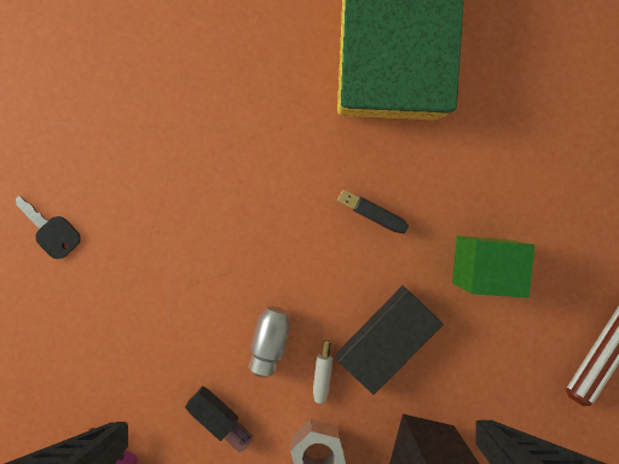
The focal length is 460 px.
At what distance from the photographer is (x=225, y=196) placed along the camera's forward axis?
29.8cm

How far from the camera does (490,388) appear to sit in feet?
1.016

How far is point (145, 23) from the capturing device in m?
0.289

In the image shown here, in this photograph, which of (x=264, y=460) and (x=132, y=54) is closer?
(x=132, y=54)

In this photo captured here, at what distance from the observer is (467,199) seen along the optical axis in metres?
0.300

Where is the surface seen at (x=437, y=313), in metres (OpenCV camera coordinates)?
(0.084, 0.054, 0.305)

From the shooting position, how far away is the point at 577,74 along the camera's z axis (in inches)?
11.64

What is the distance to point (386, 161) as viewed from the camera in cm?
29.8

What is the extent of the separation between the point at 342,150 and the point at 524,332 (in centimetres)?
17.0

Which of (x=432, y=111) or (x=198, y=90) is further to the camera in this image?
(x=198, y=90)

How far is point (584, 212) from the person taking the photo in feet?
0.991

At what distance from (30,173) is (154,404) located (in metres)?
0.169

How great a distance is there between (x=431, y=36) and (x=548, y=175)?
12.0 cm

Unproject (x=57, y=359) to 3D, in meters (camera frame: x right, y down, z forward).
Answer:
(-0.165, 0.084, 0.303)

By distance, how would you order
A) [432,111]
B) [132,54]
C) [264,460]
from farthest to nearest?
[264,460], [132,54], [432,111]

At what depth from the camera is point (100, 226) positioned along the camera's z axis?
29.8 cm

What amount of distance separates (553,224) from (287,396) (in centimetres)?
20.9

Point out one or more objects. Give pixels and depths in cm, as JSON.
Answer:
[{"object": "nut", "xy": [317, 435], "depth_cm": 29.2}, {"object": "plug", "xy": [323, 373], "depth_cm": 29.6}, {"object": "block", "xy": [388, 340], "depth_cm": 28.9}, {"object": "sponge", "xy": [399, 58], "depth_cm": 26.2}]
